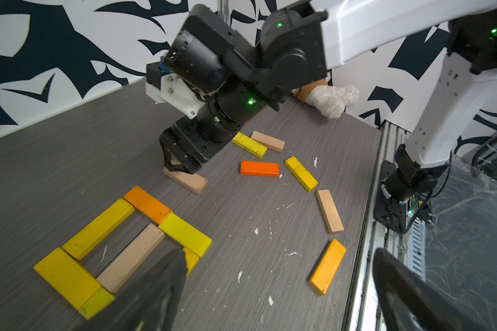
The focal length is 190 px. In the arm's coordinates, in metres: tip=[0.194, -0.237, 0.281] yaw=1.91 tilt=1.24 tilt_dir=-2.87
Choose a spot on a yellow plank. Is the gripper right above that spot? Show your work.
Yellow plank: at (308, 181)
Where the gripper would land: (239, 319)
Offset right in the picture ≈ 0.132 m
Offset up in the picture ≈ 0.239 m
Picture right, in the arm's axes = (cos(yaw), sin(yaw)) = (cos(1.91), sin(1.91)) = (-0.333, 0.943)
Picture up, in the arm's axes = (-sin(yaw), cos(yaw)) = (-0.943, -0.333)
Move = offset right × picture right + offset up × picture up = 0.132 × (-0.333, 0.943) + 0.239 × (-0.943, -0.333) = (-0.269, 0.045) m
Goal = tip + move = (0.194, -0.237) + (-0.269, 0.045) = (-0.075, -0.192) m
Distance to move = √((-0.269)² + 0.045²) = 0.273 m
Lined up (within 0.02 m)? 0.273 ≥ 0.02, so no
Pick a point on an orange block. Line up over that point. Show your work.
Orange block: at (137, 197)
Where the gripper would land: (239, 319)
Offset right in the picture ≈ -0.205 m
Offset up in the picture ≈ 0.157 m
Picture right, in the arm's axes = (cos(yaw), sin(yaw)) = (cos(1.91), sin(1.91)) = (-0.333, 0.943)
Picture up, in the arm's axes = (-sin(yaw), cos(yaw)) = (-0.943, -0.333)
Move = offset right × picture right + offset up × picture up = -0.205 × (-0.333, 0.943) + 0.157 × (-0.943, -0.333) = (-0.080, -0.246) m
Goal = tip + move = (0.194, -0.237) + (-0.080, -0.246) = (0.114, -0.483) m
Distance to move = √((-0.080)² + (-0.246)²) = 0.259 m
Already lined up (within 0.02 m)? 0.259 ≥ 0.02, so no
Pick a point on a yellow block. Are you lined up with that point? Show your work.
Yellow block: at (85, 240)
Where the gripper would land: (239, 319)
Offset right in the picture ≈ -0.245 m
Offset up in the picture ≈ 0.082 m
Picture right, in the arm's axes = (cos(yaw), sin(yaw)) = (cos(1.91), sin(1.91)) = (-0.333, 0.943)
Picture up, in the arm's axes = (-sin(yaw), cos(yaw)) = (-0.943, -0.333)
Move = offset right × picture right + offset up × picture up = -0.245 × (-0.333, 0.943) + 0.082 × (-0.943, -0.333) = (0.004, -0.258) m
Goal = tip + move = (0.194, -0.237) + (0.004, -0.258) = (0.198, -0.495) m
Distance to move = √(0.004² + (-0.258)²) = 0.258 m
Lined up (within 0.02 m)? 0.258 ≥ 0.02, so no
